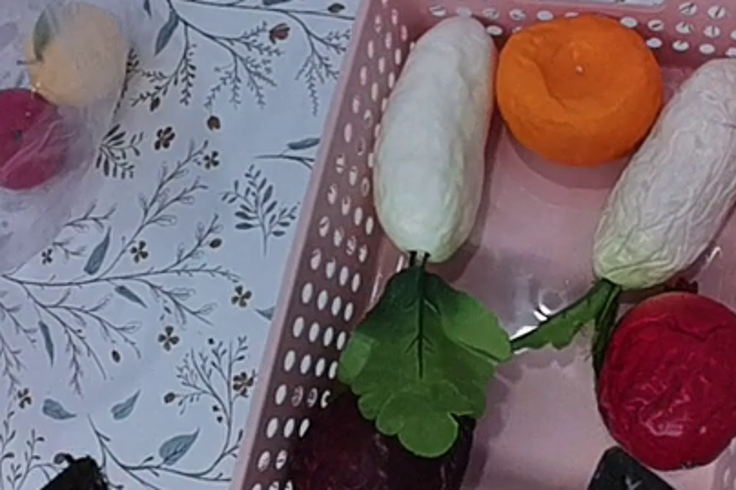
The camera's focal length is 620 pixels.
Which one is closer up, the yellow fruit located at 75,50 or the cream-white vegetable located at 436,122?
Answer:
The cream-white vegetable.
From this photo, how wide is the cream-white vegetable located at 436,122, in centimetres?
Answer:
Roughly 5.2cm.
